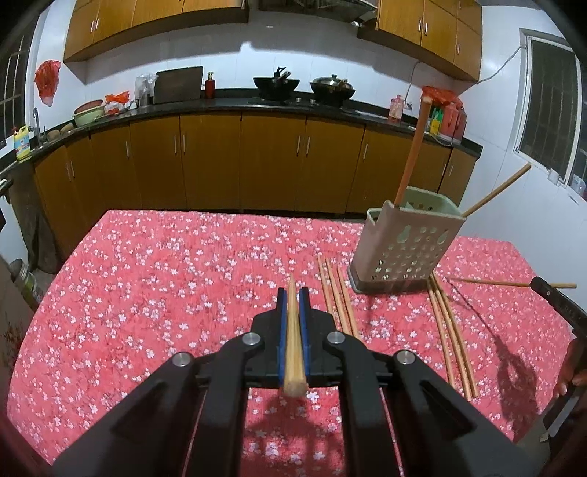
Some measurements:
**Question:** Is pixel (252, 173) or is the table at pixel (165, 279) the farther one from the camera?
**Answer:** pixel (252, 173)

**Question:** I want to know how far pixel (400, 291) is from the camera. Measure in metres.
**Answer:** 0.313

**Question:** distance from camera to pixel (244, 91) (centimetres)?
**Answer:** 146.0

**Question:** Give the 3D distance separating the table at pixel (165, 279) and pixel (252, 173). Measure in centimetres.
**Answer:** 118.8

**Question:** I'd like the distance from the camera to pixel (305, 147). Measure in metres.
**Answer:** 1.295

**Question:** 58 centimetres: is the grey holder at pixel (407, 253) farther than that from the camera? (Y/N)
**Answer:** N.

